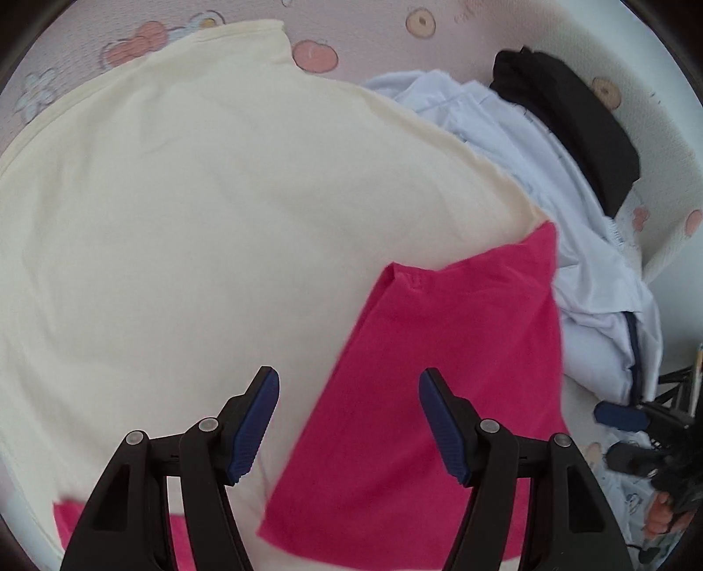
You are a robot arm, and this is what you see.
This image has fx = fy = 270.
Could you estimate how far the spot at pixel (578, 346) is from the camera? Answer: About 142 millimetres.
Camera-to-spot at pixel (443, 402) range? Answer: About 80 millimetres.
is the spot at pixel (378, 180) closer than 85 millimetres to the camera
True or false? Answer: False
What's the distance from my viewpoint to the spot at pixel (309, 305)? Answer: Roughly 146 millimetres from the viewpoint.
Let me know the depth of the spot at pixel (190, 89). Answer: Somewhere near 173 millimetres.
what depth is the spot at pixel (303, 363) at Answer: It's about 139 millimetres away.
